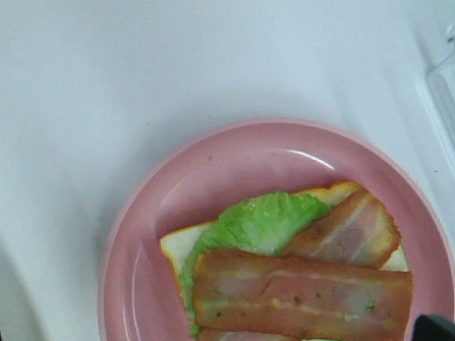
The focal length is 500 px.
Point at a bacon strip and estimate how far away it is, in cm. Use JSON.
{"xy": [297, 297], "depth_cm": 28.1}
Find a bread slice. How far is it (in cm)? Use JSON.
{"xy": [178, 243], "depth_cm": 28.5}
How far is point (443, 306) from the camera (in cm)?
30.2
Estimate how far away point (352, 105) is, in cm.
32.9
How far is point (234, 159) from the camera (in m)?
0.31
